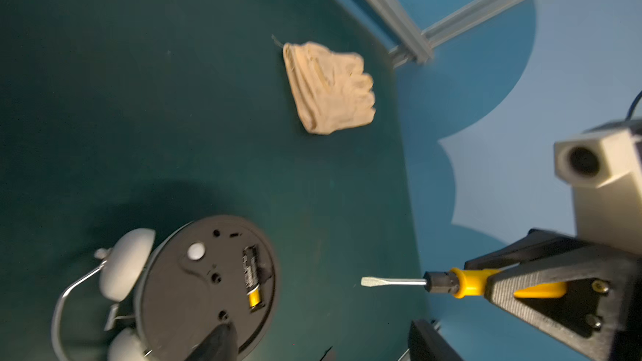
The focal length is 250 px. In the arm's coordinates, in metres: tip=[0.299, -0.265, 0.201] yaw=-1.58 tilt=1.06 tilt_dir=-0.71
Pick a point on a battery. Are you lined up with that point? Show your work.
Battery: at (250, 264)
Going straight down, the gripper lands at: (187, 290)
Offset right in the image ≈ 0.052 m
Offset up in the image ≈ 0.014 m
Image right, in the arm's axes = (cos(yaw), sin(yaw)) = (cos(-1.58), sin(-1.58)) = (-0.009, -1.000)
Image up, in the arm's axes = (-sin(yaw), cos(yaw)) = (1.000, -0.009)
Move = offset right · image right + offset up · image up = 0.052 · (-0.009, -1.000) + 0.014 · (1.000, -0.009) = (0.014, -0.052) m
Target = tip + move = (0.299, -0.265) + (0.014, -0.052) = (0.313, -0.317) m
Distance to move = √(0.014² + (-0.052)²) = 0.054 m
Lined up (within 0.02 m)? 0.054 ≥ 0.02, so no
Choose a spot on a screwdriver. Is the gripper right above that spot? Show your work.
Screwdriver: at (461, 283)
Going straight down, the gripper lands at: (187, 290)
Offset right in the image ≈ 0.107 m
Offset up in the image ≈ 0.006 m
Image right, in the arm's axes = (cos(yaw), sin(yaw)) = (cos(-1.58), sin(-1.58)) = (-0.009, -1.000)
Image up, in the arm's axes = (-sin(yaw), cos(yaw)) = (1.000, -0.009)
Move = offset right · image right + offset up · image up = 0.107 · (-0.009, -1.000) + 0.006 · (1.000, -0.009) = (0.005, -0.107) m
Target = tip + move = (0.299, -0.265) + (0.005, -0.107) = (0.304, -0.372) m
Distance to move = √(0.005² + (-0.107)²) = 0.107 m
Lined up (within 0.02 m)? 0.107 ≥ 0.02, so no
